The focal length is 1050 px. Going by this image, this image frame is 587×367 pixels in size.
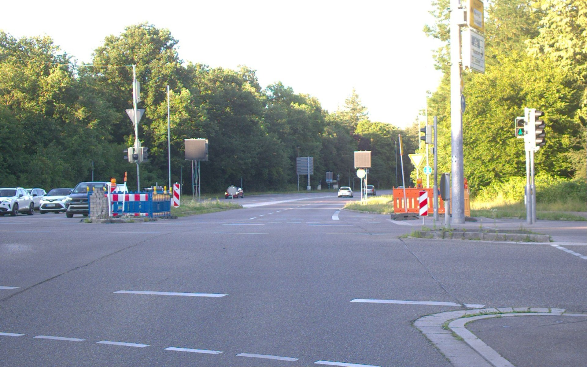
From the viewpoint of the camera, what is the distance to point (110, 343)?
924 cm

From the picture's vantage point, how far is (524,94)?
59.9 m

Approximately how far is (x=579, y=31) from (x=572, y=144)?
30.1 ft

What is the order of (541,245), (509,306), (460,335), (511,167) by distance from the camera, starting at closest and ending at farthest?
(460,335) → (509,306) → (541,245) → (511,167)

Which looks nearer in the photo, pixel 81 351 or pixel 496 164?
pixel 81 351

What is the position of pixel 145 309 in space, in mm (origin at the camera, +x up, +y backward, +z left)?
(-1421, -11578, 1615)

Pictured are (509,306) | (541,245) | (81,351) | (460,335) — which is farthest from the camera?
(541,245)

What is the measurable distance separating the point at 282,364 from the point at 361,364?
622 mm

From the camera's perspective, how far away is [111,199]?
37.0m

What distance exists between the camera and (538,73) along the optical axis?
6101cm

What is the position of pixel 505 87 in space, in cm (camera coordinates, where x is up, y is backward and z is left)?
(527, -6043, -1235)

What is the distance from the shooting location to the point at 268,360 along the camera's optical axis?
331 inches

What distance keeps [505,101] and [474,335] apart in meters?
50.7

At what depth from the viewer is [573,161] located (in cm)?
5836

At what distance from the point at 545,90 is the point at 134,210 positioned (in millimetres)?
27691

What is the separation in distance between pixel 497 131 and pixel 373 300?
47456 mm

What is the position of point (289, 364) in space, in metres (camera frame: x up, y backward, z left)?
(-1.44, -8.22, 0.01)

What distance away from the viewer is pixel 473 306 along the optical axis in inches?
453

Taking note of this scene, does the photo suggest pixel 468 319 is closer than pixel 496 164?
Yes

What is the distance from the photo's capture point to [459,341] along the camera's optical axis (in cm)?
950

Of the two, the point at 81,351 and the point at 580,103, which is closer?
the point at 81,351

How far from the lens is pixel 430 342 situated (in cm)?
938

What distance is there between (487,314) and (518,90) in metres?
49.2
